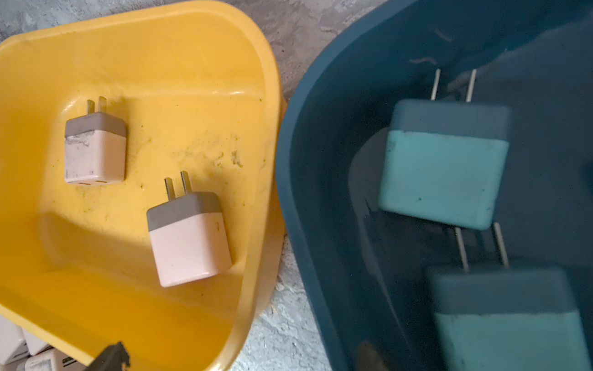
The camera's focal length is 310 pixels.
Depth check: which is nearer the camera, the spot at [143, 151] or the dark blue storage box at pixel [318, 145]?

The dark blue storage box at pixel [318, 145] is the nearer one.

